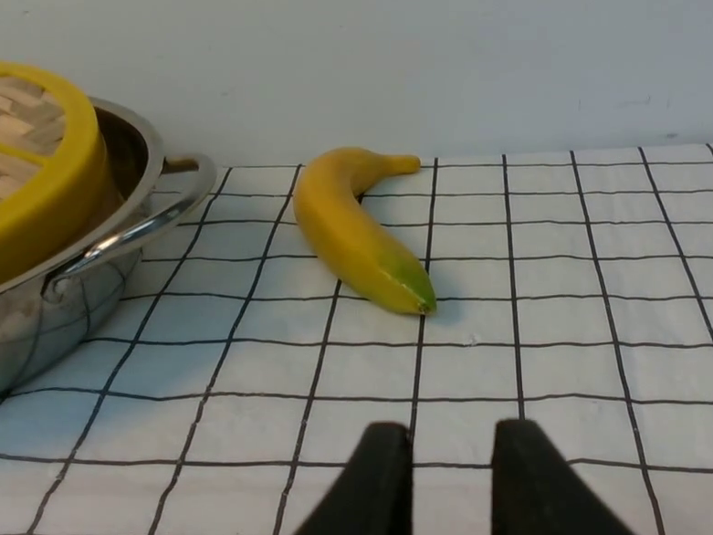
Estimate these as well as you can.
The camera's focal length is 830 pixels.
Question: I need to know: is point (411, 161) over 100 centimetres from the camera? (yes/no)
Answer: No

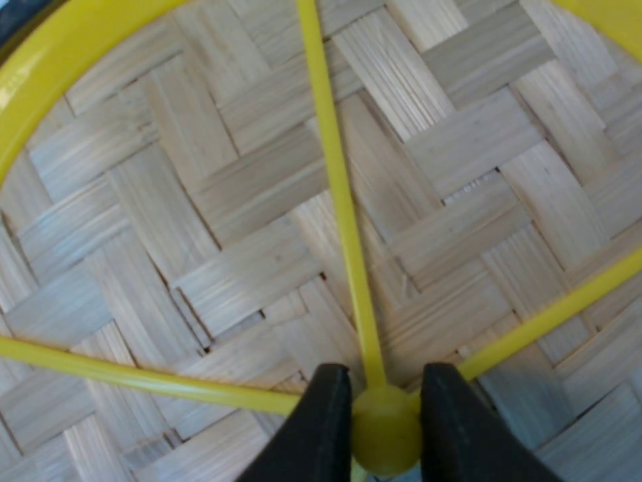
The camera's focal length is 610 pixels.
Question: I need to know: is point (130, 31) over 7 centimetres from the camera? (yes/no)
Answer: Yes

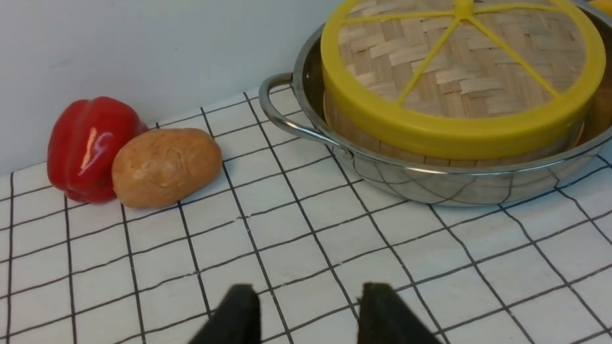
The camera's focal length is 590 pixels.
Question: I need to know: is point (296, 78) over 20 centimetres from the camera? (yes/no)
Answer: Yes

